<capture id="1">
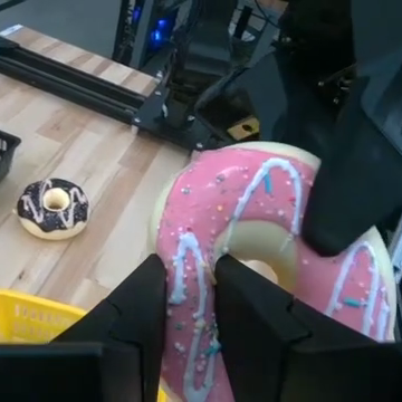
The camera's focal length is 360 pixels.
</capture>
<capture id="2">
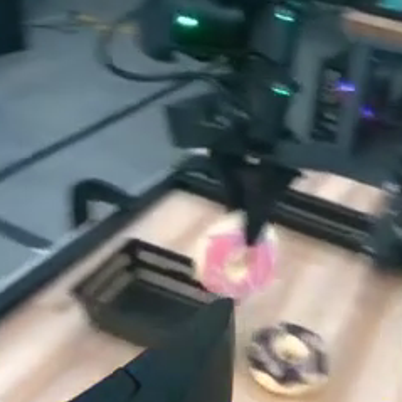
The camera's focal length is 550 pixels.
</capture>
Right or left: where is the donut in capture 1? left
